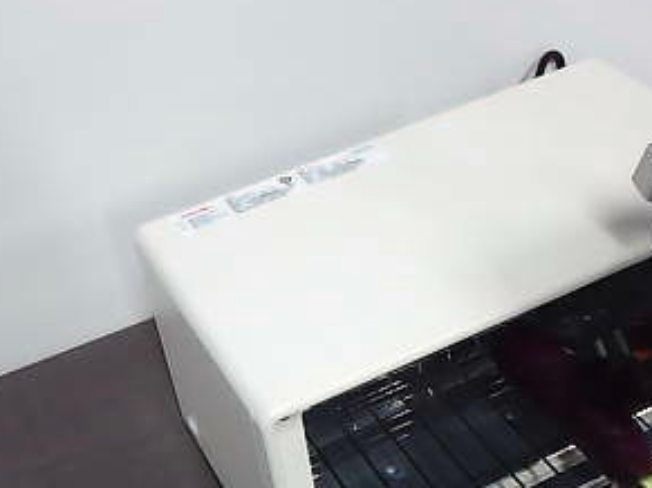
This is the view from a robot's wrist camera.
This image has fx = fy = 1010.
Query: The eggplant at 594,413 to the oven at 408,233, how far?
Result: 15.7 centimeters
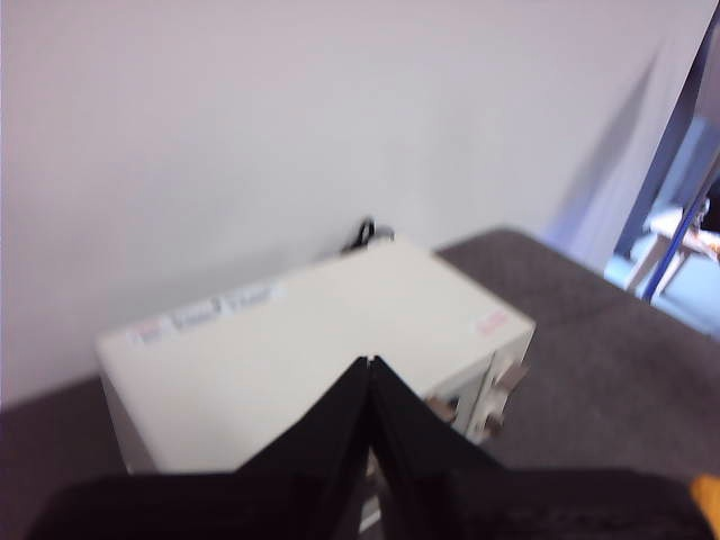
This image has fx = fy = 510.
Query: Point 258,115 to the oven at 305,350, how far?
Result: 32.1 centimeters
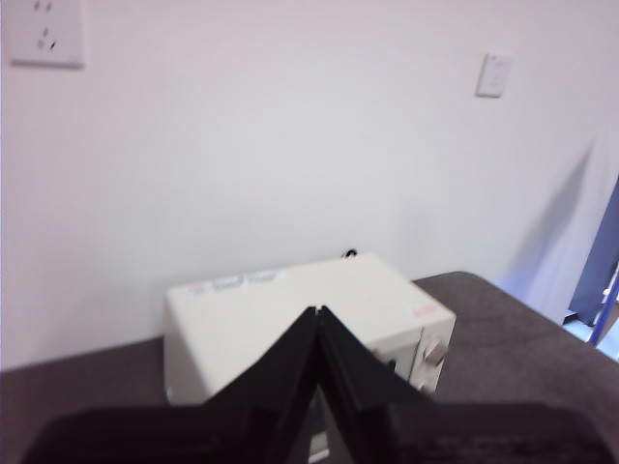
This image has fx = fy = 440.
Query: The oven at 280,307 to point 181,92, how far?
Result: 36.8 centimeters
